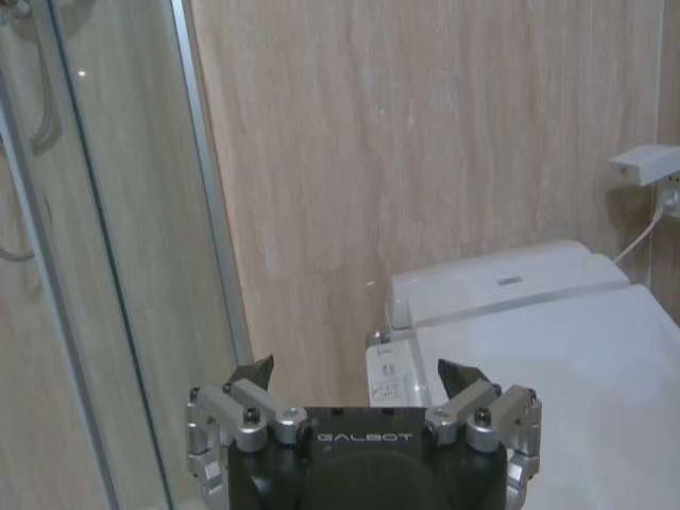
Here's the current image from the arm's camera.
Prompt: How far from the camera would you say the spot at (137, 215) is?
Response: around 86.0 centimetres

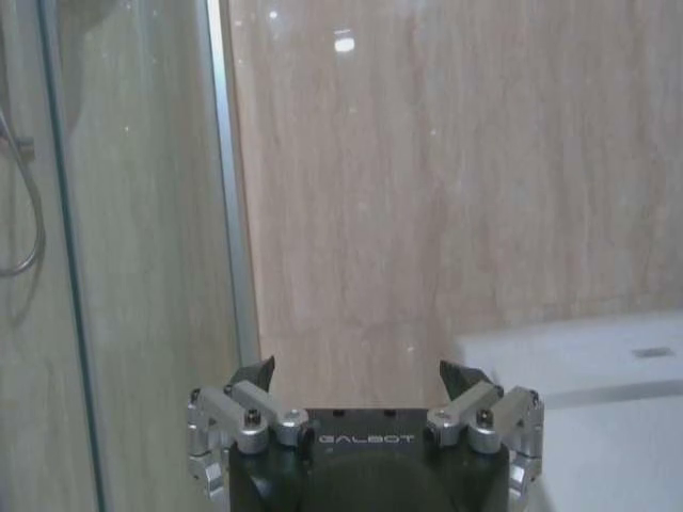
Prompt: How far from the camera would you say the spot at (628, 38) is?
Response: around 64.5 centimetres

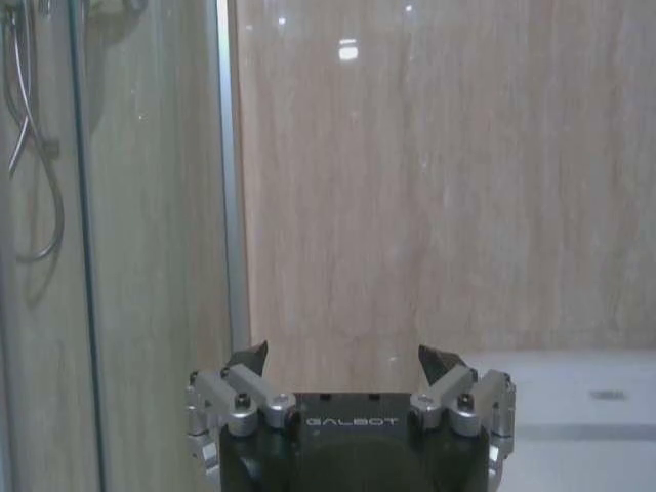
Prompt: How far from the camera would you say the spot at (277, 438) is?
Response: around 12.4 centimetres

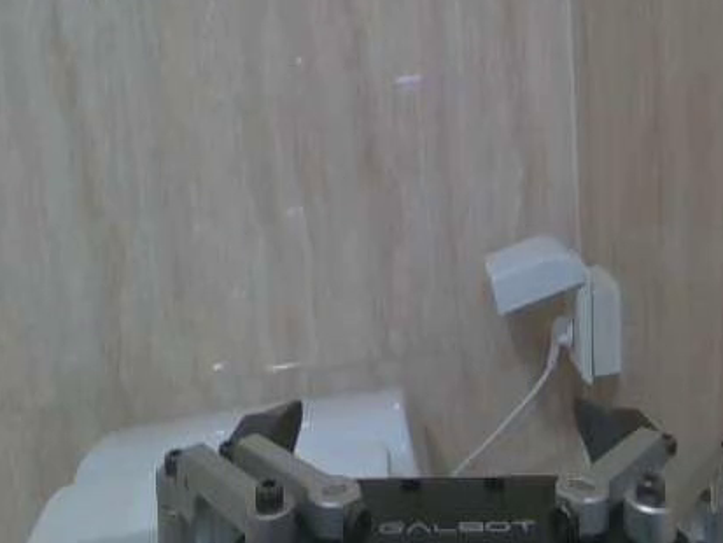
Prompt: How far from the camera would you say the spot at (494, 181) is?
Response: around 81.3 centimetres

